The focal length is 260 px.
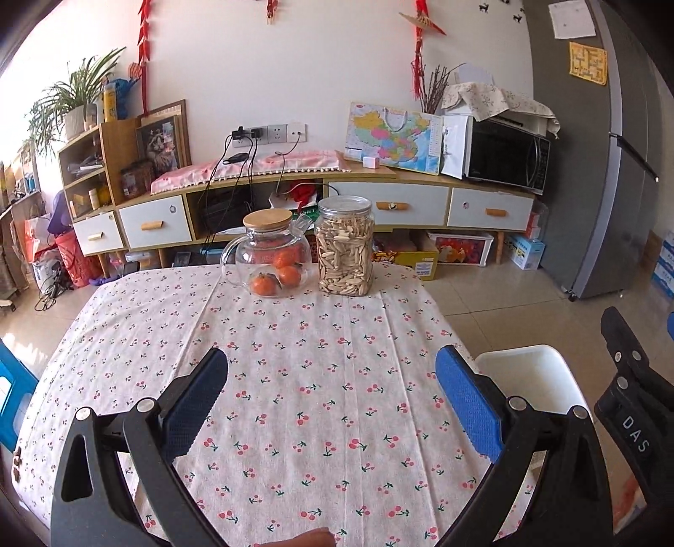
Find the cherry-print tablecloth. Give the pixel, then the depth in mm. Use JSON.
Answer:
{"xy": [303, 344], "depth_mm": 351}

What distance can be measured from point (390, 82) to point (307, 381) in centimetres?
118.7

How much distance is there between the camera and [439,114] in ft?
3.029

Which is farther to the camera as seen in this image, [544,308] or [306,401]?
[544,308]

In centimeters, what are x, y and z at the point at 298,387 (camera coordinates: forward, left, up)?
(29.3, 4.0, -13.2)

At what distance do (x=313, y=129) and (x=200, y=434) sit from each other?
1.151m

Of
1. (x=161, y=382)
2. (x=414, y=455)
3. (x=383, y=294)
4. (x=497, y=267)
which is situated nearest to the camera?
(x=414, y=455)

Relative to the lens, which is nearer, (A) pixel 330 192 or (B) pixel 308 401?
(B) pixel 308 401

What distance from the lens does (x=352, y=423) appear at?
25.1cm

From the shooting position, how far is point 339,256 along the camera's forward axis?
1.344 ft

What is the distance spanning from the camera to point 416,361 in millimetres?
320

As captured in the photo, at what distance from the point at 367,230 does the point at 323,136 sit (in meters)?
0.852

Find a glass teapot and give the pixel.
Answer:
(270, 257)

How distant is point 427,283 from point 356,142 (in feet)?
2.205

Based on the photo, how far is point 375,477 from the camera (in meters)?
0.195

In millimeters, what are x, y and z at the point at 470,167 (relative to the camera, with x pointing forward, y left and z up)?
(808, -517, 414)

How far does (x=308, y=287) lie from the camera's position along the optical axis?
1.507ft

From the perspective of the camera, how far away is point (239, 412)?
258 mm

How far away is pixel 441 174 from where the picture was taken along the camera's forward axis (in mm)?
989
